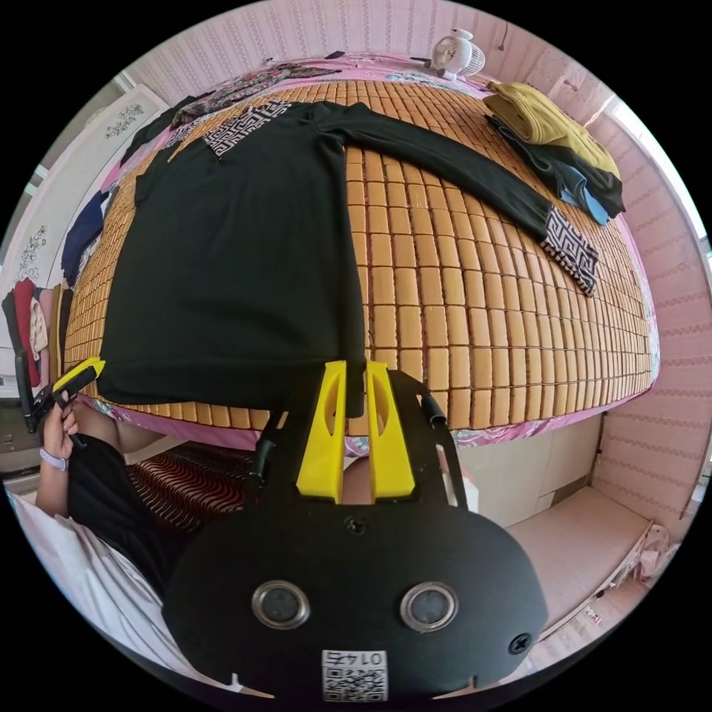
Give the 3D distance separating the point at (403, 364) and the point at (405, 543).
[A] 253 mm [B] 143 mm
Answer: [B] 143 mm
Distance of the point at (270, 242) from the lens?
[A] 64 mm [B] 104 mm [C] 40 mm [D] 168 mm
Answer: [D] 168 mm
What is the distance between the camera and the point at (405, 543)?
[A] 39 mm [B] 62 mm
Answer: [A] 39 mm
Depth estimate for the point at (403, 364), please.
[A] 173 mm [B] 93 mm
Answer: [A] 173 mm
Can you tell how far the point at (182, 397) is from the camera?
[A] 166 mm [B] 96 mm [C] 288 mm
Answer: [A] 166 mm
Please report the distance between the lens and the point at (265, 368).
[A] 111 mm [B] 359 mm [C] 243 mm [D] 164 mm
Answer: [D] 164 mm
